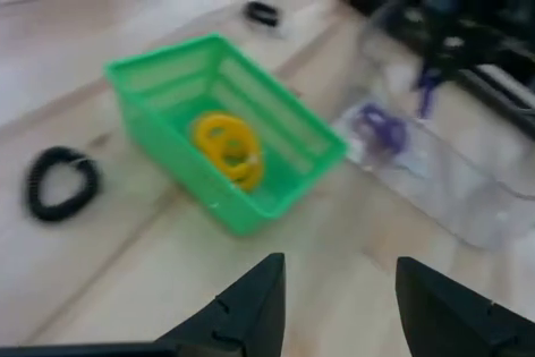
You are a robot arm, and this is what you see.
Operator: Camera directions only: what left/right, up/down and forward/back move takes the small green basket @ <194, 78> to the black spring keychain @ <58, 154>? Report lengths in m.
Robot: 0.072 left, 0.078 down, 0.073 back
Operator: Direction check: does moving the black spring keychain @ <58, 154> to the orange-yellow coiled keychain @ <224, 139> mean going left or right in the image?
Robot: right
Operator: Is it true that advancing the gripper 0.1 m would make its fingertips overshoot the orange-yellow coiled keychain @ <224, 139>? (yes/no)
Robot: No.
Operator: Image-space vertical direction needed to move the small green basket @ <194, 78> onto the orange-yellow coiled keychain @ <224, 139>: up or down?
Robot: down
